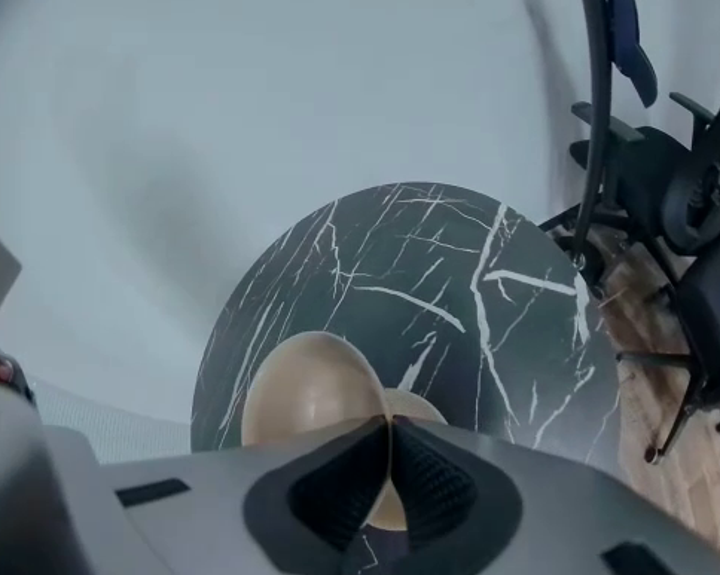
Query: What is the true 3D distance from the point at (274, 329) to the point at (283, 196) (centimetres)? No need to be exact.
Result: 36 centimetres
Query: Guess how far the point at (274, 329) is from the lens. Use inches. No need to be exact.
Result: 16 inches
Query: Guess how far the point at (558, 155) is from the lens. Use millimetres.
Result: 607 millimetres
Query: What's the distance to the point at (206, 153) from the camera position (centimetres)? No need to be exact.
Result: 46 centimetres
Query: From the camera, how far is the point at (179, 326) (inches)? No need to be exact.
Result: 26 inches
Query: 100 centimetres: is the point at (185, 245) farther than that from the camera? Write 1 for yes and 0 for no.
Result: 0
